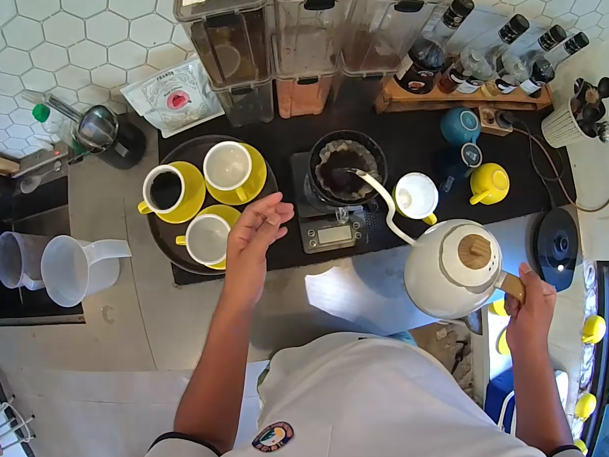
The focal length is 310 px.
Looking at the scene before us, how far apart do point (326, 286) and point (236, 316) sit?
27.1cm

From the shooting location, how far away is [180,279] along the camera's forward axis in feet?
1.94

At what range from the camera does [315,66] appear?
0.44 metres

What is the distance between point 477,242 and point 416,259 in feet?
0.37

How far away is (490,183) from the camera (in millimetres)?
583

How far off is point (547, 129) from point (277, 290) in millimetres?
815

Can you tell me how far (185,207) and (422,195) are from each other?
0.47 m

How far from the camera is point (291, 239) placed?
0.60m

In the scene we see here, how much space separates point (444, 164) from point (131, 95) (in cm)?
63.9

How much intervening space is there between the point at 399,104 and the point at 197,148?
42.6 cm

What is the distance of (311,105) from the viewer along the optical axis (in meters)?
0.59

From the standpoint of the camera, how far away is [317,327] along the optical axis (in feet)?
1.99

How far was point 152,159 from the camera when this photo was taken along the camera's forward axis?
1.998 feet

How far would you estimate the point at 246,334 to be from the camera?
1.240 feet

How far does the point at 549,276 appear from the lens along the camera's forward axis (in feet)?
1.99

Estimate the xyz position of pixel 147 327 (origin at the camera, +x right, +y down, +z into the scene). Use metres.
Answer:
(-0.336, 0.209, 0.575)

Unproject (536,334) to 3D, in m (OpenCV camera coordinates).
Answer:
(0.275, 0.130, 0.278)

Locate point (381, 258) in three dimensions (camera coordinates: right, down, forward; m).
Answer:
(0.158, 0.063, 0.625)
